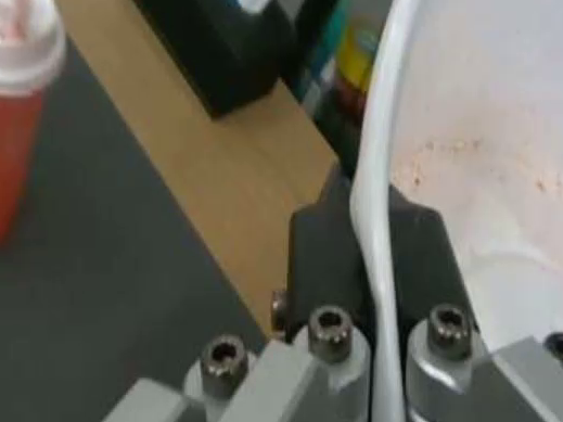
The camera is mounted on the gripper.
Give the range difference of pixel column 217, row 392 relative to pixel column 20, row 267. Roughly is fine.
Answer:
-39 cm
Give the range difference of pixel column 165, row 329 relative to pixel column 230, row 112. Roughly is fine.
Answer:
-19 cm
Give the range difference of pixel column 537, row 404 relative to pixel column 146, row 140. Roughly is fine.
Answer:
-56 cm
